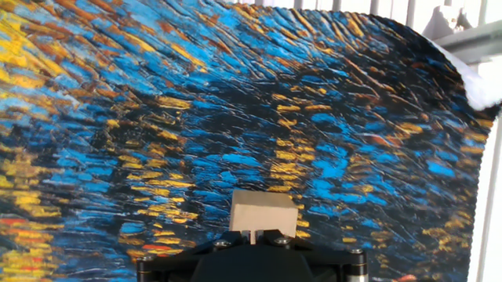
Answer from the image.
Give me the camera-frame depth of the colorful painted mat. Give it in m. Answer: 0.358m
